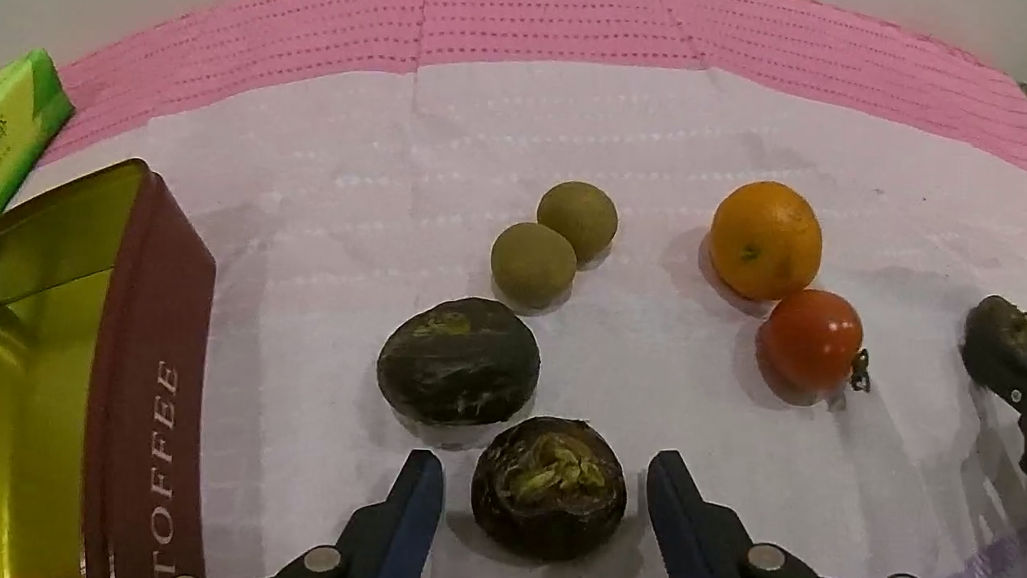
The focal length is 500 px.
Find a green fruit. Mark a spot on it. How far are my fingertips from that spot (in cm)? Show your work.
Where the fingertips would meet: at (547, 464), depth ≈ 13.1 cm
Green fruit: at (580, 213), depth ≈ 14.8 cm
Forward = object depth - fingertip depth = 14.8 - 13.1 = 1.7 cm
Right of the fingertips ≈ 1.0 cm
Down from the fingertips ≈ -7.1 cm
Total distance = √(forward² + right² + down²) = √(1.7² + 1.0² + (-7.1)²) = 7.4 cm
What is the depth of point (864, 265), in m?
0.17
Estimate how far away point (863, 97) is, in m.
0.25
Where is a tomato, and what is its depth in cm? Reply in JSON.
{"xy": [809, 341], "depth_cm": 13.1}
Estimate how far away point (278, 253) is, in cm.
15.5
